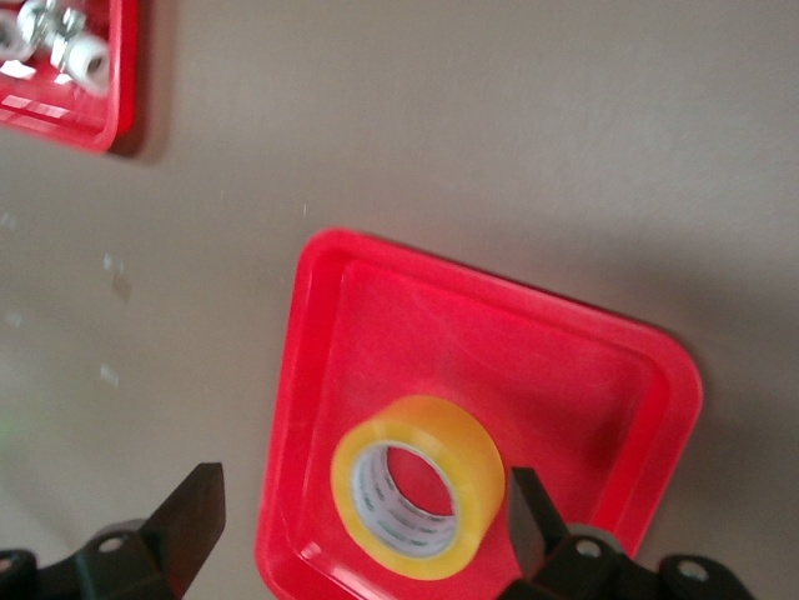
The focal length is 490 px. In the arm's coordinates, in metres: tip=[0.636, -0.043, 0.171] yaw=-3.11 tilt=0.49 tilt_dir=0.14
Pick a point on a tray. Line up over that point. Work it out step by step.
Tray: at (538, 339)
Where the gripper would land: (508, 353)
Error right in the picture ≈ 0.019 m
Error up in the picture ≈ 0.011 m
Picture right, in the arm's axes = (cos(yaw), sin(yaw)) = (cos(-3.11), sin(-3.11)) = (-1.000, -0.032)
Picture up, in the arm's axes = (-sin(yaw), cos(yaw)) = (0.032, -1.000)
Move = error right × picture right + error up × picture up = 0.019 × (-1.000, -0.032) + 0.011 × (0.032, -1.000) = (-0.019, -0.012) m
New position = tip + move = (0.636, -0.043) + (-0.019, -0.012) = (0.617, -0.055) m
Distance to move = √((-0.019)² + (-0.012)²) = 0.022 m
Lined up to begin with (within 0.02 m)? 0.022 ≥ 0.02, so no
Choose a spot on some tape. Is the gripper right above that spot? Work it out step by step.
Tape: at (420, 486)
Where the gripper would land: (508, 353)
Error right in the picture ≈ -0.066 m
Error up in the picture ≈ -0.114 m
Picture right, in the arm's axes = (cos(yaw), sin(yaw)) = (cos(-3.11), sin(-3.11)) = (-1.000, -0.032)
Picture up, in the arm's axes = (-sin(yaw), cos(yaw)) = (0.032, -1.000)
Move = error right × picture right + error up × picture up = -0.066 × (-1.000, -0.032) + (-0.114) × (0.032, -1.000) = (0.062, 0.116) m
New position = tip + move = (0.636, -0.043) + (0.062, 0.116) = (0.698, 0.073) m
Distance to move = √(0.062² + 0.116²) = 0.132 m
Lined up (within 0.02 m)? 0.132 ≥ 0.02, so no
